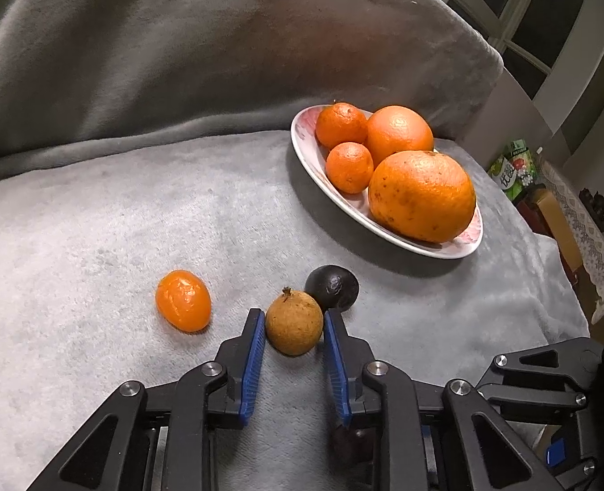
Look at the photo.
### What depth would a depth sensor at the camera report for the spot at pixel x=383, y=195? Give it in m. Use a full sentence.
In this image, the depth of the spot at pixel x=383, y=195 is roughly 0.155 metres.

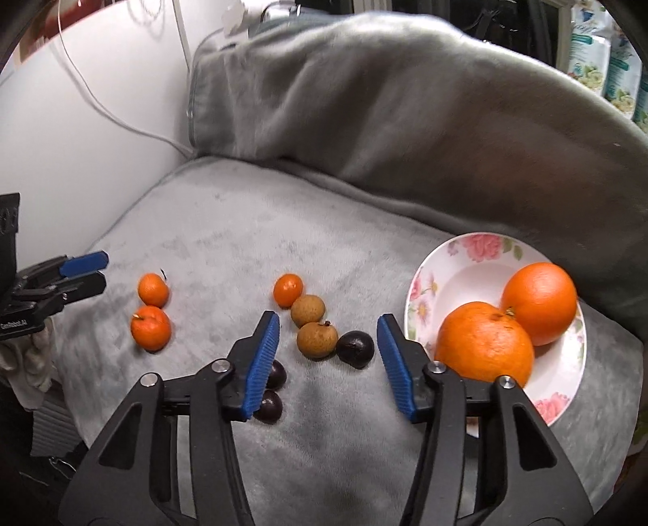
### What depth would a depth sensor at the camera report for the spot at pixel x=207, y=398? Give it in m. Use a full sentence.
In this image, the depth of the spot at pixel x=207, y=398 is roughly 0.057 metres.

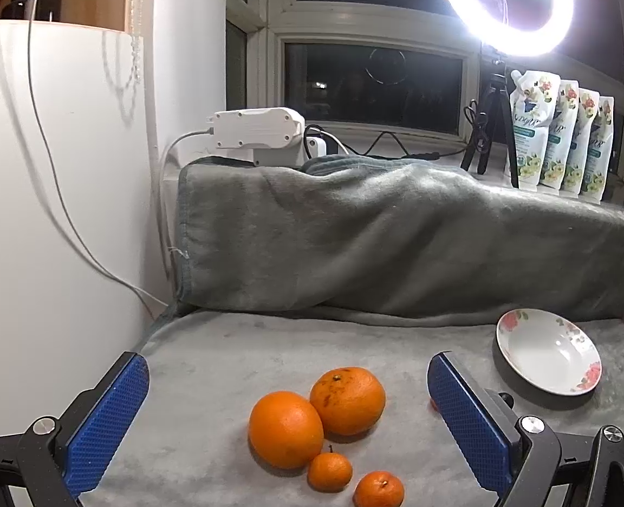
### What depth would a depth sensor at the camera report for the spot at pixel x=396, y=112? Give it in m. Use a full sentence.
In this image, the depth of the spot at pixel x=396, y=112 is roughly 1.076 metres.

